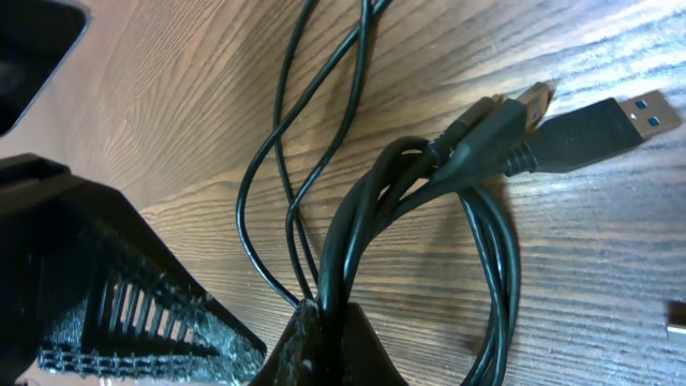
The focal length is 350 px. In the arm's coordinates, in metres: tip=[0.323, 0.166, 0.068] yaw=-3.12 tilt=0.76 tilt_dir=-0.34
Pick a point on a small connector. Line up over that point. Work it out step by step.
Small connector: pixel (654, 117)
Where the gripper would land: (459, 248)
Error right in the picture ≈ 0.057 m
Error up in the picture ≈ 0.055 m
Picture right, in the arm's axes = (cos(yaw), sin(yaw)) = (cos(-3.12), sin(-3.12)) = (-1.000, -0.022)
Picture up, in the arm's axes = (-sin(yaw), cos(yaw)) = (0.022, -1.000)
Move = error right × picture right + error up × picture up = 0.057 × (-1.000, -0.022) + 0.055 × (0.022, -1.000) = (-0.056, -0.056) m
Target = tip + move = (0.323, 0.166) + (-0.056, -0.056) = (0.267, 0.110) m
Length of the move = √((-0.056)² + (-0.056)²) = 0.079 m
Lined up before the move (within 0.02 m)? 0.079 ≥ 0.02, so no
